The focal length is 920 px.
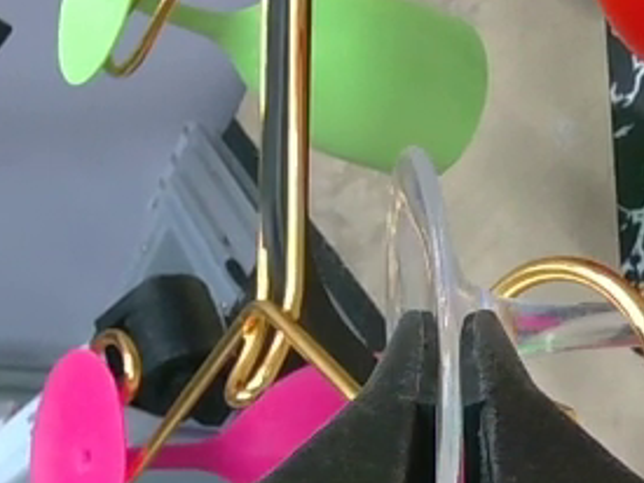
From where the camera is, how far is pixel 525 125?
55.7cm

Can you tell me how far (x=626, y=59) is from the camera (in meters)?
0.48

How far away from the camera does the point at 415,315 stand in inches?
5.44

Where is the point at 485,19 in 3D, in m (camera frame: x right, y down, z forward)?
(0.109, -0.147, 0.600)

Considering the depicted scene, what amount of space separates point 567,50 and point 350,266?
0.23 meters

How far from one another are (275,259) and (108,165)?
0.65 metres

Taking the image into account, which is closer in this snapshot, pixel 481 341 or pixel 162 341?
pixel 481 341

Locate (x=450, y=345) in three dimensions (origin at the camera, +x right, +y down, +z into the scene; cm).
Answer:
(1.8, 1.4, 12.4)

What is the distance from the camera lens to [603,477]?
0.261 ft

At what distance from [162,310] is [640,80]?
0.33 metres

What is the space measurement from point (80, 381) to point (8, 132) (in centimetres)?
53.3

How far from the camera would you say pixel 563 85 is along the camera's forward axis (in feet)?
1.76

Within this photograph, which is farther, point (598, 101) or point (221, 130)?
point (221, 130)

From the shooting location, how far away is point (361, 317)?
0.66 meters

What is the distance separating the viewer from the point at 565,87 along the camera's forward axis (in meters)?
0.54

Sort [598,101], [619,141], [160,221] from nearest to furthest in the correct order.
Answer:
[619,141], [598,101], [160,221]

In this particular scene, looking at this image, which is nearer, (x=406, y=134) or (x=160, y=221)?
(x=406, y=134)

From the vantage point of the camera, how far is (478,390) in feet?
0.34

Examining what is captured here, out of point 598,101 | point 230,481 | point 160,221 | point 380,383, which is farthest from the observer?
point 160,221

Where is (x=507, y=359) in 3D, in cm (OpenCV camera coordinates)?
(2.4, 1.5, 11.5)

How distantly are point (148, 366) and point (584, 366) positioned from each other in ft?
0.88

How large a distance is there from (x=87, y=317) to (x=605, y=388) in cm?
61.4

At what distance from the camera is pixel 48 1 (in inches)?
29.79
